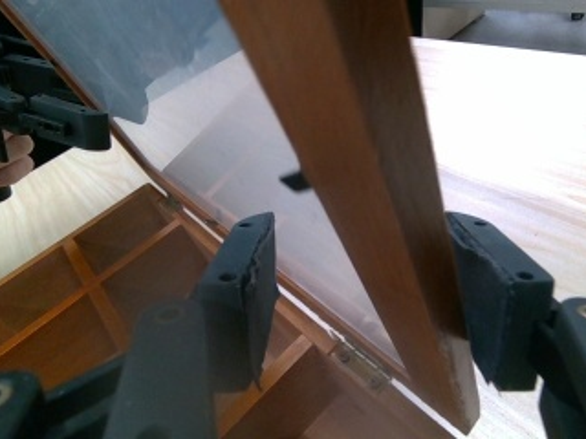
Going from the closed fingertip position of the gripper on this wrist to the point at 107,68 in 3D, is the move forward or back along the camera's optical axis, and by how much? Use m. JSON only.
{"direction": "forward", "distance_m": 0.076}

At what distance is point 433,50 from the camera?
43.0 cm

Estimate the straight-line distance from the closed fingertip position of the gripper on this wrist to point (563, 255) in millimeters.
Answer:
164

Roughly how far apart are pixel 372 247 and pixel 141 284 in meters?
0.213

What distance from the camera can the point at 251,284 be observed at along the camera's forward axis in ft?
0.263

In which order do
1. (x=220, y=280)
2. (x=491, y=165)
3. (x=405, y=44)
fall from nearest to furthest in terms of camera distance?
(x=405, y=44) → (x=220, y=280) → (x=491, y=165)

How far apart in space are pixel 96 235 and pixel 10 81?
0.111 meters

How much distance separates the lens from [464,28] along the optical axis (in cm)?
198.1

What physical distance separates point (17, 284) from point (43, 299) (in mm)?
17

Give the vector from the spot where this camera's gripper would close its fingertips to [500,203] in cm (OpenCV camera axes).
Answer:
(11.6, -1.9, 13.5)

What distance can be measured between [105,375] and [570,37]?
215.7 centimetres

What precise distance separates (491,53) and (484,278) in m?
0.394

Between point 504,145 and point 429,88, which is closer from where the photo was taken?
point 504,145

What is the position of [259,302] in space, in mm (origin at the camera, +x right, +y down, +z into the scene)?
(-7, 18, 85)

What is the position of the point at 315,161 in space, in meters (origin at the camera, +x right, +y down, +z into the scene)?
(0.004, -0.009, 0.060)

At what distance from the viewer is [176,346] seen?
62 millimetres

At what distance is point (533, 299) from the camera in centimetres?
6.8

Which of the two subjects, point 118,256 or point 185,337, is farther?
point 118,256

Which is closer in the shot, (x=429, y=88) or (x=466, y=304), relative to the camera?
(x=466, y=304)

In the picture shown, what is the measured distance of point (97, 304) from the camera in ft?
0.720

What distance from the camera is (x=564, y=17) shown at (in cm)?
176.0

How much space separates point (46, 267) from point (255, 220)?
22.8 centimetres

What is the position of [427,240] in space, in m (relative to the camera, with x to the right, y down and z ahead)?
(0.023, 0.004, 0.067)

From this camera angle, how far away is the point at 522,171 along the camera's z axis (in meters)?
0.261

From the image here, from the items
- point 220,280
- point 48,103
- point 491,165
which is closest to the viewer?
point 220,280

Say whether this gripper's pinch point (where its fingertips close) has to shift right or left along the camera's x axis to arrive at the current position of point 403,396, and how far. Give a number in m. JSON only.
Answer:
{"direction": "right", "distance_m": 0.020}

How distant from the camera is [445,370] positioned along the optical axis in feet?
0.283
